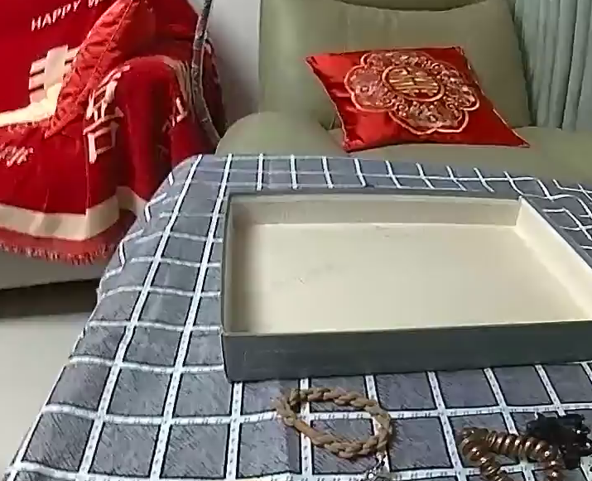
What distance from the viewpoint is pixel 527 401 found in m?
0.277

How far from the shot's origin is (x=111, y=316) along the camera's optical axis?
34.1cm

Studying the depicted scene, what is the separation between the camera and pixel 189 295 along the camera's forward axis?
37.4 centimetres

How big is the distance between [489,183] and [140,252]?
1.377 feet

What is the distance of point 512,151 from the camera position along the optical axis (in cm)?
102.1

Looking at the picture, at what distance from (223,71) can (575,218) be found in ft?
4.936

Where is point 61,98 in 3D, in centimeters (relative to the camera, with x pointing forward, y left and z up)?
(113.1, 55.9, 37.2)

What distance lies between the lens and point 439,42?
52.49 inches

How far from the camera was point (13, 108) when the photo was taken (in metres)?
1.405

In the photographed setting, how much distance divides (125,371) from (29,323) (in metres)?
1.115

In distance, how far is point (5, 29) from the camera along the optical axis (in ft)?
4.518

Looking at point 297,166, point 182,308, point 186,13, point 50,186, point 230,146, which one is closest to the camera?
point 182,308

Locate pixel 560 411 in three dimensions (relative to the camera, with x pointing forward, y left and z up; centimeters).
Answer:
(26.9, -16.3, -9.6)

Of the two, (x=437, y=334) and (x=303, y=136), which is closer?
(x=437, y=334)

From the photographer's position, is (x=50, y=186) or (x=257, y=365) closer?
(x=257, y=365)

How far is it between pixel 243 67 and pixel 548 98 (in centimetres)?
103.7

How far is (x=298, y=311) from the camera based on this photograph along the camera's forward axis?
34.9 cm

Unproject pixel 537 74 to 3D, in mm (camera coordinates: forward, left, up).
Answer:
(1408, -738, 546)

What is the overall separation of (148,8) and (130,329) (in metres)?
1.061

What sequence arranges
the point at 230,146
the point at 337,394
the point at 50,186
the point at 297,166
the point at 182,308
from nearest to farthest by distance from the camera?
the point at 337,394 < the point at 182,308 < the point at 297,166 < the point at 230,146 < the point at 50,186

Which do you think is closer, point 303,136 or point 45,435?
point 45,435

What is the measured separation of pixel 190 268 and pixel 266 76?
1061 millimetres

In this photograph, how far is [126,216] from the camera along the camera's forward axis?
40.60 inches
